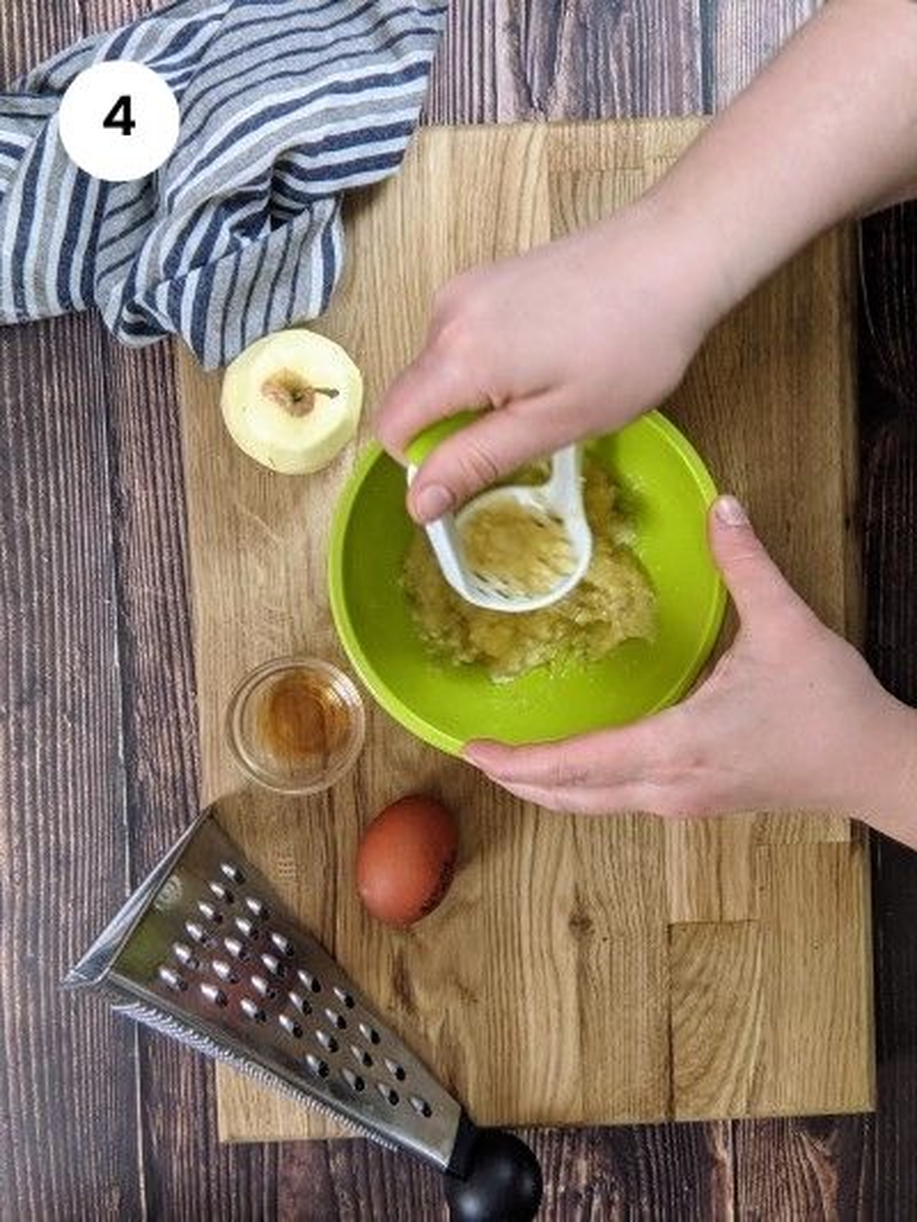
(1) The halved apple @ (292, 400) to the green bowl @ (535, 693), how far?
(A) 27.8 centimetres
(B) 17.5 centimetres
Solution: (B)
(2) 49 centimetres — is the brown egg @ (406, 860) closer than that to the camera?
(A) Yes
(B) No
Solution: (B)
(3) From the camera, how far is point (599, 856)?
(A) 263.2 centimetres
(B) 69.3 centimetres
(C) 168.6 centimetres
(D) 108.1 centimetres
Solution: (D)
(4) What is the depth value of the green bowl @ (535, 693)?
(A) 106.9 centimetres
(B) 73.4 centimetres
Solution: (A)
